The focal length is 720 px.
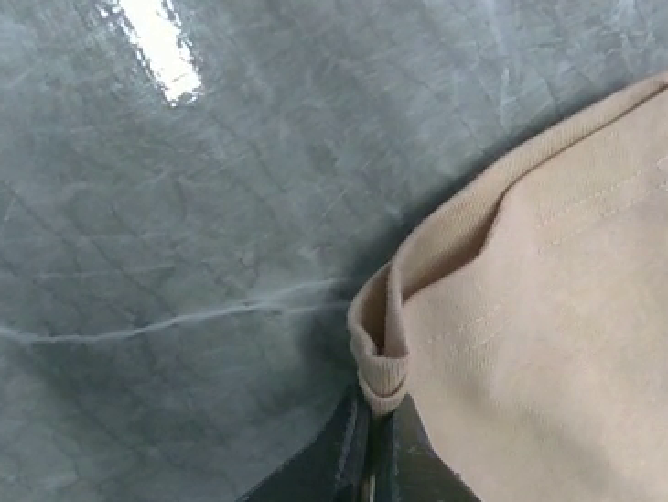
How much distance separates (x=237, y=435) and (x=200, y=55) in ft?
0.25

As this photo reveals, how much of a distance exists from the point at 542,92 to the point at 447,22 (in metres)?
0.03

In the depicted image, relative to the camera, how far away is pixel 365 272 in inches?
6.19

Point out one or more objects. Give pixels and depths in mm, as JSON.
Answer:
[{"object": "rolled hem", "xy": [379, 361], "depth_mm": 149}]

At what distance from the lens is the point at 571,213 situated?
0.17 meters

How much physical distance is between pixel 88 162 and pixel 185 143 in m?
0.02

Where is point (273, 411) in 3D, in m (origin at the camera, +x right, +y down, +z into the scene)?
(-0.013, 0.035, 0.156)

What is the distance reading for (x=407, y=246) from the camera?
0.15 metres

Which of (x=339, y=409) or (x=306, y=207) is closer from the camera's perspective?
(x=339, y=409)

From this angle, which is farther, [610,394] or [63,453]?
[610,394]

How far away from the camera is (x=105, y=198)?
13.5cm

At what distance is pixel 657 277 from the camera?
187 millimetres

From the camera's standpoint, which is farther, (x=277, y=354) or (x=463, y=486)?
(x=277, y=354)

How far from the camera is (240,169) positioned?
14.3cm

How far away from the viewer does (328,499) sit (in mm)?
86

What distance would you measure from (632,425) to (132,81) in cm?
15.7

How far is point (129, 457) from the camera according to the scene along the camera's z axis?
0.477 ft

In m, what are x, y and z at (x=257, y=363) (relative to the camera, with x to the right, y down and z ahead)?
(-0.016, 0.024, 0.152)
